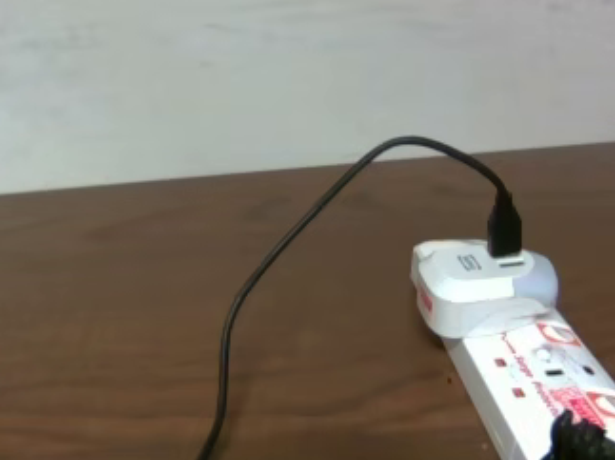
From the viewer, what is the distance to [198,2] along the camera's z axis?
1.795 ft

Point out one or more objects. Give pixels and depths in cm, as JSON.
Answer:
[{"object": "white adapter", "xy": [486, 282], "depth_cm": 34.2}]

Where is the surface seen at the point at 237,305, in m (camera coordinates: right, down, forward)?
(-0.047, 0.050, 0.403)

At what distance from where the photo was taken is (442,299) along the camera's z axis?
1.120 feet

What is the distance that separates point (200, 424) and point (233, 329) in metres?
0.09

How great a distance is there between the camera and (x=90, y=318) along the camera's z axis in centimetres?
41.4

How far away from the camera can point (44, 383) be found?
1.172ft

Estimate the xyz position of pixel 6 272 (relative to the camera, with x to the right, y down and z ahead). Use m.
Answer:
(-0.245, 0.034, 0.474)

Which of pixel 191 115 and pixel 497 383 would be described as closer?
pixel 497 383

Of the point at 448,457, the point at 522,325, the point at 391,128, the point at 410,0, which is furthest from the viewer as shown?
the point at 391,128

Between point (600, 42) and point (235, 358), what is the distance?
0.46 metres

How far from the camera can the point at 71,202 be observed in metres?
0.58

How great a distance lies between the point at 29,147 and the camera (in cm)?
58.3

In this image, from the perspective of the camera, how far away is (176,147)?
0.60m

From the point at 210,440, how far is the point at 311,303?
0.14 meters

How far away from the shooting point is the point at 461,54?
0.60 m

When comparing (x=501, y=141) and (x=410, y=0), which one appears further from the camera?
(x=501, y=141)

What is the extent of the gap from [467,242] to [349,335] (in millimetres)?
91
